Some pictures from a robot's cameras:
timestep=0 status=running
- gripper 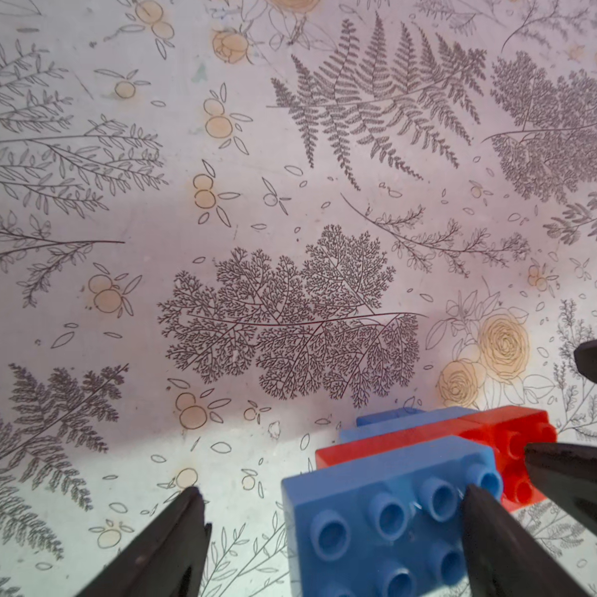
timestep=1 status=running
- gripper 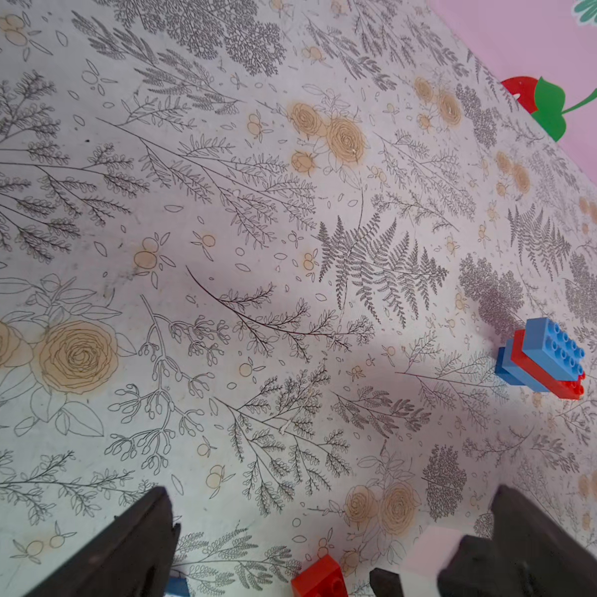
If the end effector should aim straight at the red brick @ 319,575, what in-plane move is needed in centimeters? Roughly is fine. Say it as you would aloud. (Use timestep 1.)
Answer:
one centimetre to the left, seventeen centimetres down
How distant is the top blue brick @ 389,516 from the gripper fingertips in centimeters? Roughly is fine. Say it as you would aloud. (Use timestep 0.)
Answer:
two centimetres
